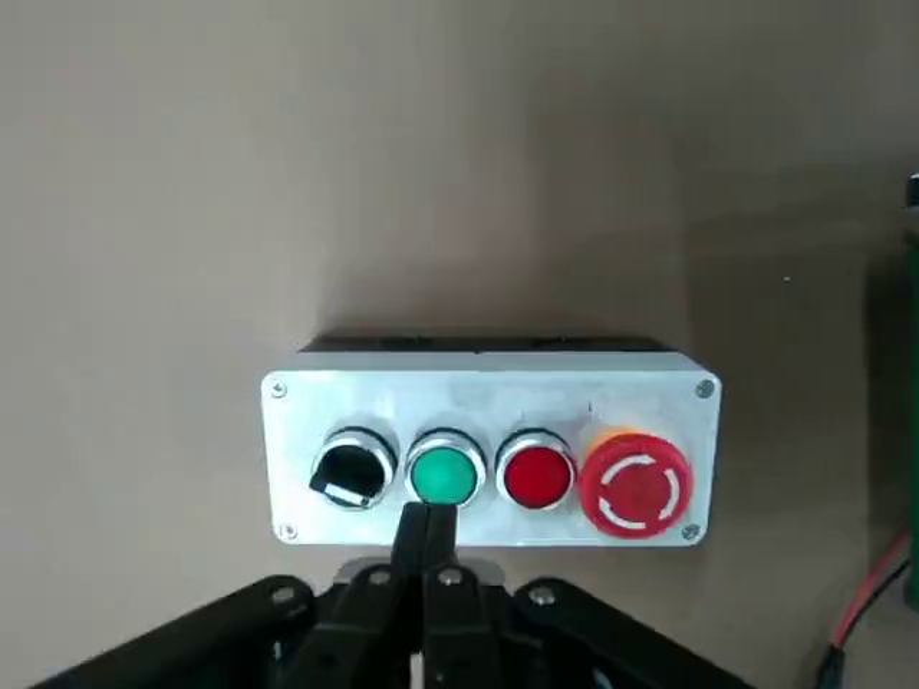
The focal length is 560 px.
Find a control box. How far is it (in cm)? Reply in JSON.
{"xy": [556, 441], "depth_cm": 20.0}
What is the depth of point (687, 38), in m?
0.239
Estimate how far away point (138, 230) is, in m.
0.258
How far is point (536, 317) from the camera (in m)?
0.265
